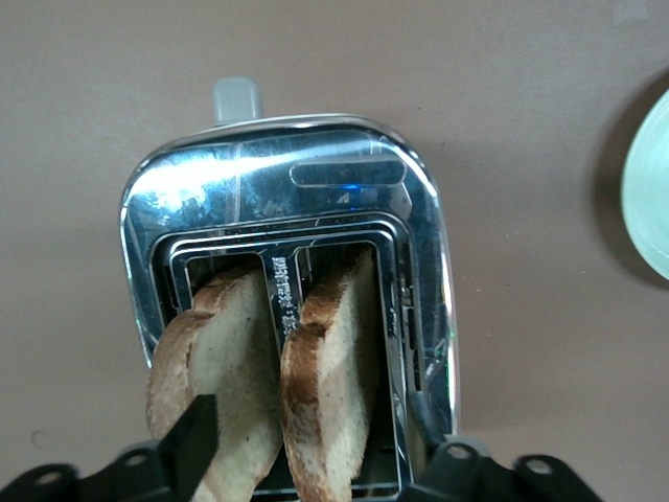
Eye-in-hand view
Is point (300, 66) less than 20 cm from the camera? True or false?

False.

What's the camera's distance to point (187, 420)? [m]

Somewhere near 0.133 m.

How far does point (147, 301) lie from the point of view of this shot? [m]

Around 0.190 m.

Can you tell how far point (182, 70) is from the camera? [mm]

About 334 mm.

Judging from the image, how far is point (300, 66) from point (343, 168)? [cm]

approx 20.2 cm

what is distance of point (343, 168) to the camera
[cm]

I'd estimate 16.9 cm.

